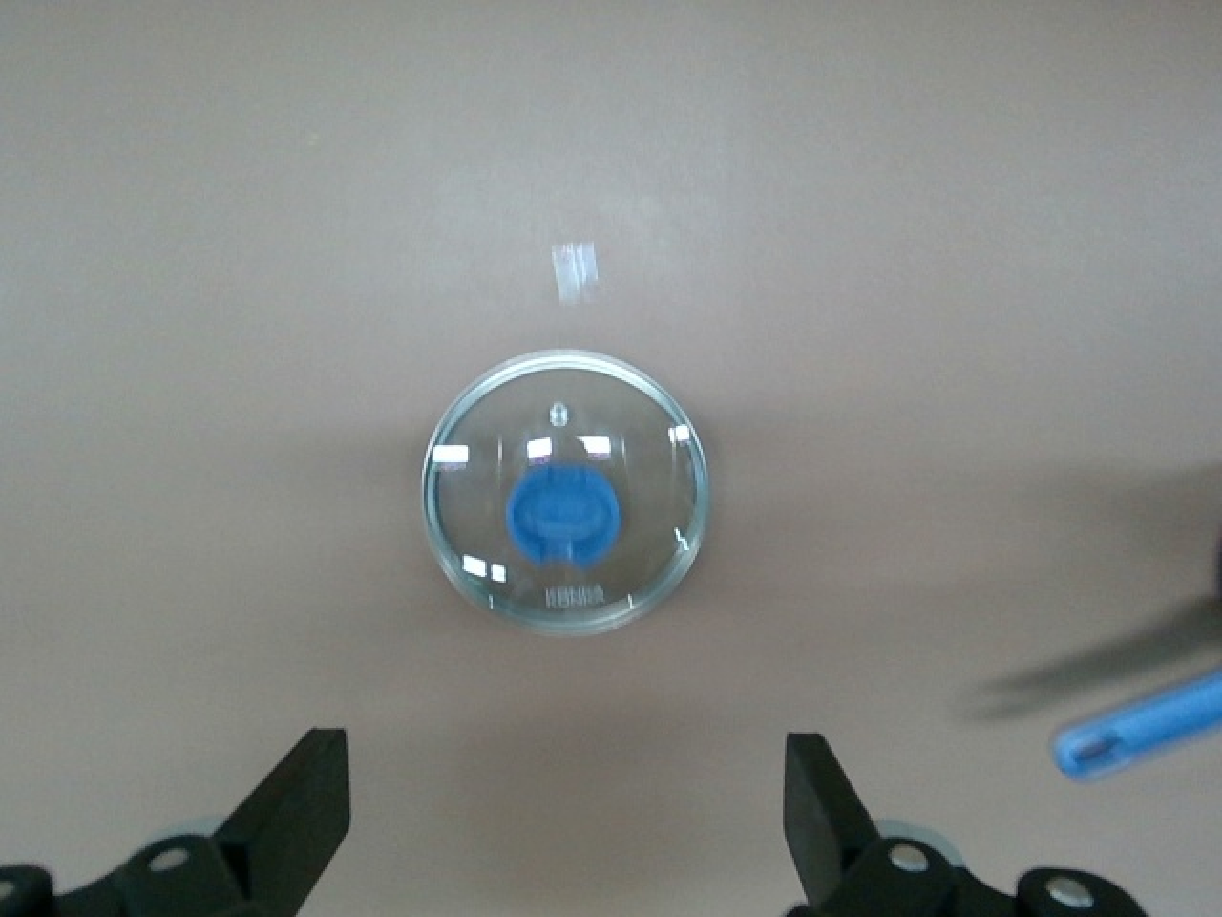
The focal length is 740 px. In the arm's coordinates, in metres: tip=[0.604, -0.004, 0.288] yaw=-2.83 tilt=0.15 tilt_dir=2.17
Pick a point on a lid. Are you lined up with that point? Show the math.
Lid: at (566, 476)
Where the gripper would land: (578, 479)
Offset right in the picture ≈ -0.007 m
Offset up in the picture ≈ 0.002 m
Picture right, in the arm's axes = (cos(yaw), sin(yaw)) = (cos(-2.83), sin(-2.83)) = (-0.952, -0.307)
Picture up, in the arm's axes = (-sin(yaw), cos(yaw)) = (0.307, -0.952)
Move = offset right × picture right + offset up × picture up = -0.007 × (-0.952, -0.307) + 0.002 × (0.307, -0.952) = (0.007, 0.000) m
Goal = tip + move = (0.604, -0.004) + (0.007, 0.000) = (0.611, -0.004) m
Distance to move = √(0.007² + 0.000²) = 0.007 m
Lined up (within 0.02 m)? 0.007 < 0.02, so yes
